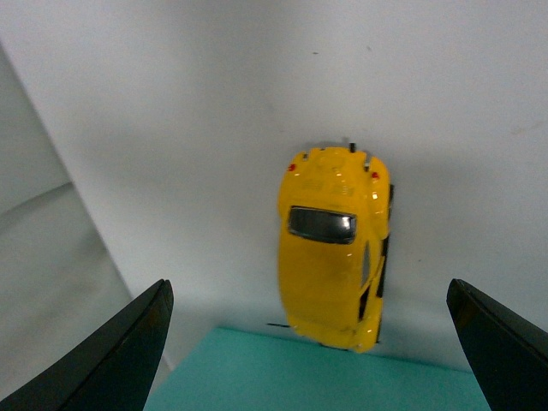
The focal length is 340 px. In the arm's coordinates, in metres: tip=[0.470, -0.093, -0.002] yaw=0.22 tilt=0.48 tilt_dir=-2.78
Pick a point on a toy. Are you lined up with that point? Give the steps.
Toy: pixel (334, 248)
Spot straight below the gripper: (335, 230)
Error right in the image ≈ 0.000 m
Error up in the image ≈ -0.007 m
Image right, in the arm's axes = (cos(yaw), sin(yaw)) = (cos(0.22), sin(0.22)) = (0.976, 0.218)
Image up, in the arm's axes = (-sin(yaw), cos(yaw)) = (-0.218, 0.976)
Move = error right × image right + error up × image up = 0.000 × (0.976, 0.218) + (-0.007) × (-0.218, 0.976) = (0.002, -0.007) m
Target = tip + move = (0.470, -0.093) + (0.002, -0.007) = (0.472, -0.100) m
Length of the move = √(0.002² + (-0.007)²) = 0.007 m
Lined up (within 0.02 m)? 0.007 < 0.02, so yes
